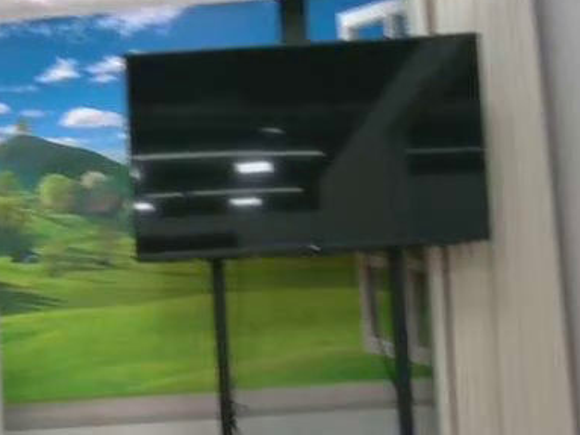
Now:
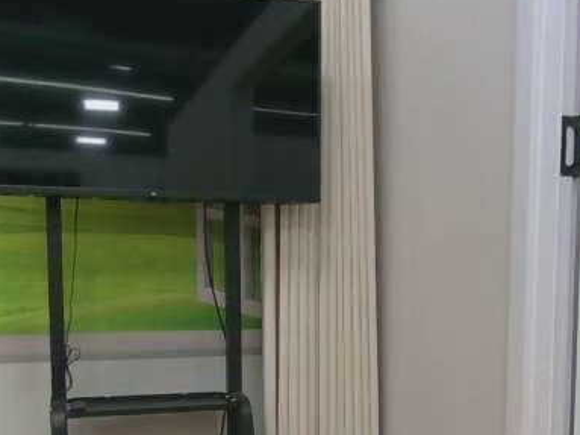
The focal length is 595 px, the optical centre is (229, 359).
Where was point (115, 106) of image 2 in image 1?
[267, 167]
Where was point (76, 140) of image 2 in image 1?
[232, 203]
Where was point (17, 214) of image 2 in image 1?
[185, 278]
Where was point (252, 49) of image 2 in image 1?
[406, 92]
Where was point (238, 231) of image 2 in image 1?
[402, 277]
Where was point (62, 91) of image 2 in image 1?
[218, 160]
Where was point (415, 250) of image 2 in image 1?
out of view
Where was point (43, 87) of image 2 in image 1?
[204, 158]
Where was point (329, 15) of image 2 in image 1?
[487, 45]
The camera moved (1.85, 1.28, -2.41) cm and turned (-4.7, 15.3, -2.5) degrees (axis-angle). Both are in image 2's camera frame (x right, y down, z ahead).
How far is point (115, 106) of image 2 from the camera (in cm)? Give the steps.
In image 1: (267, 167)
Lens distortion: small
With the camera's turn undone = (267, 167) rotated by (4.7, -15.3, 2.5) degrees = (115, 106)
Parallax in x = 115 − 115 = 0 px, too small to triangulate
Depth ≈ 155.3 cm
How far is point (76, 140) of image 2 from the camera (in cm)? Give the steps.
In image 1: (232, 203)
Lens distortion: small
With the camera's turn undone = (232, 203) rotated by (4.7, -15.3, 2.5) degrees = (76, 140)
Parallax in x = 76 − 76 = 0 px, too small to triangulate
Depth ≈ 153.5 cm
